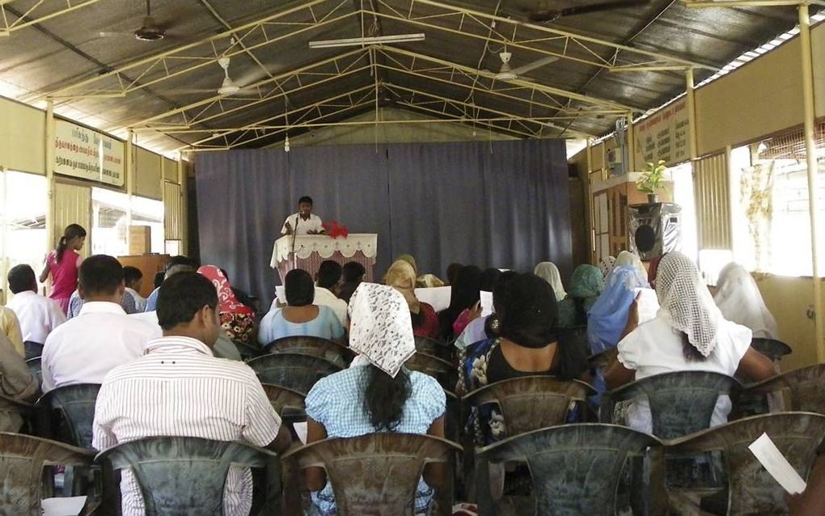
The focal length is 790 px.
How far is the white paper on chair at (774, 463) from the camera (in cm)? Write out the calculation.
Endpoints: (756, 439), (800, 494)
Real size ≈ 13.6 cm
Apparent size = √((800 − 756)² + (494 − 439)²) = 70 px
Distance from the camera = focal length × real size / apparent size = 790 × 13.6 / 70 = 153.5 cm
